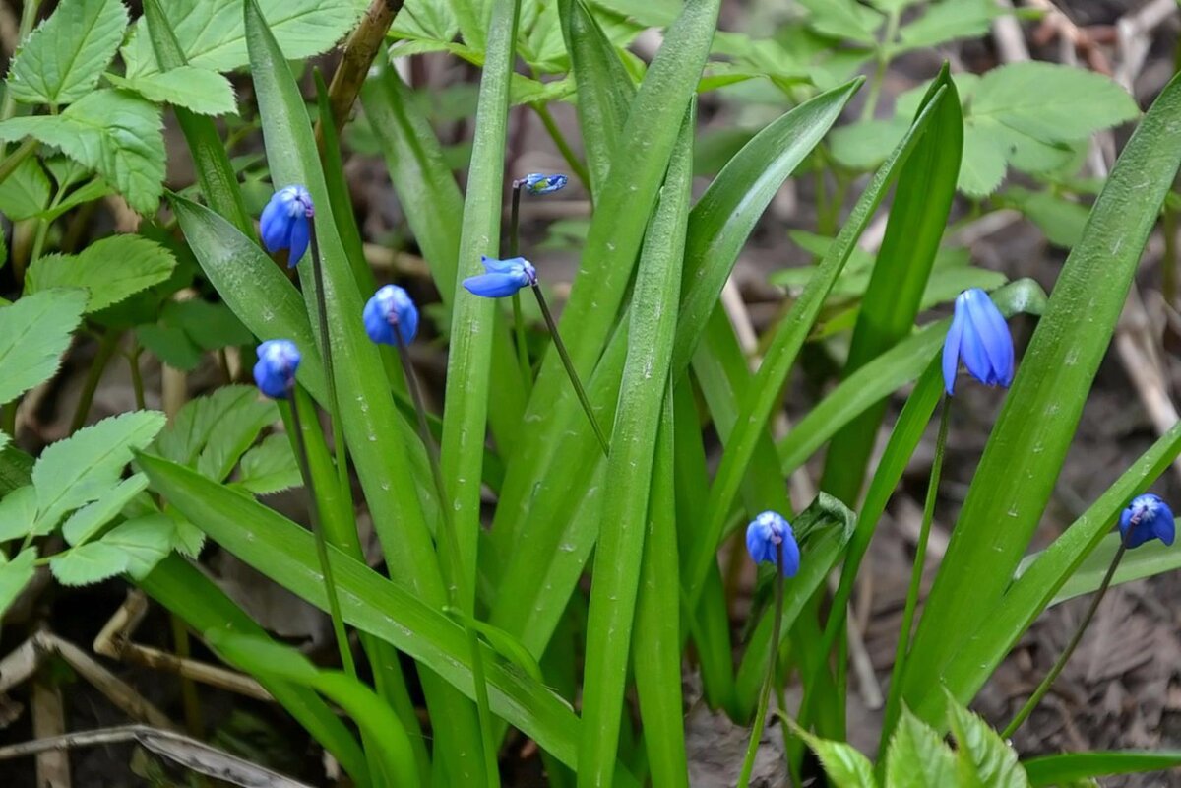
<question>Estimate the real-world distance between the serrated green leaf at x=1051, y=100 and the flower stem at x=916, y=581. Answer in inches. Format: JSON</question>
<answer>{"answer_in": 6.2}</answer>
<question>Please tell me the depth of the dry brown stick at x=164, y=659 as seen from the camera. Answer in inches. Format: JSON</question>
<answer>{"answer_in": 16.8}</answer>
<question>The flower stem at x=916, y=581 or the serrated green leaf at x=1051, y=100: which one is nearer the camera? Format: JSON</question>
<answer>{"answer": "flower stem"}</answer>
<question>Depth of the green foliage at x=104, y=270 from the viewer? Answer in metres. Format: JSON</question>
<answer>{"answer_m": 0.391}</answer>
